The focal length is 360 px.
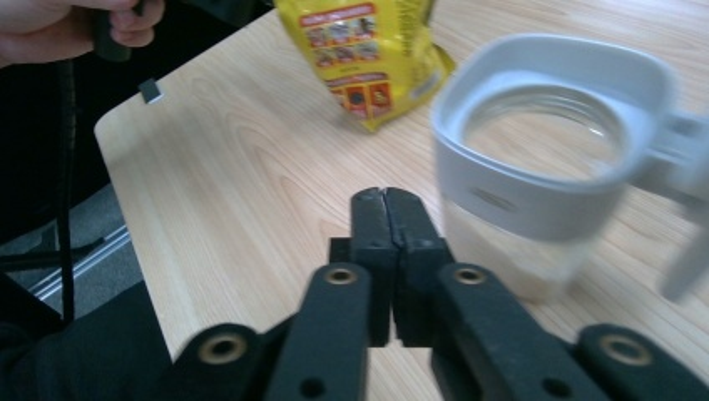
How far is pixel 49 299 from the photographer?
44.86 inches

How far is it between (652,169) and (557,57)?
6.8cm

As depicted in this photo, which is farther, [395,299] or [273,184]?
[273,184]

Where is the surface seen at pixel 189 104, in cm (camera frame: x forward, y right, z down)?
(39.0, -17.7, -10.3)

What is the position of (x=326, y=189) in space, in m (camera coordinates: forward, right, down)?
(0.273, -0.020, -0.008)

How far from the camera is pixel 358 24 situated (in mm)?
236

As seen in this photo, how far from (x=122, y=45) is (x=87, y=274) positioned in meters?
1.223

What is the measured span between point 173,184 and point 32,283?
128.5 centimetres

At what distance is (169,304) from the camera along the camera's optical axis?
9.87 inches

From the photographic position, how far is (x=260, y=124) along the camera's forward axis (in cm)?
33.9

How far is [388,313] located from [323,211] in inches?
7.29

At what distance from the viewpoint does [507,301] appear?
6.3 centimetres

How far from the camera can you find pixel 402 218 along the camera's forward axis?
8.9 cm

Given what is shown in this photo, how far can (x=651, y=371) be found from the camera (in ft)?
0.163

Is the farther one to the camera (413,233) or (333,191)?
(333,191)

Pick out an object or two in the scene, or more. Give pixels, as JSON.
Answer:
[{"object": "jar", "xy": [542, 167]}]

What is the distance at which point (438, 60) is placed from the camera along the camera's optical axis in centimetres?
29.3

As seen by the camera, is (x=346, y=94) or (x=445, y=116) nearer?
(x=445, y=116)
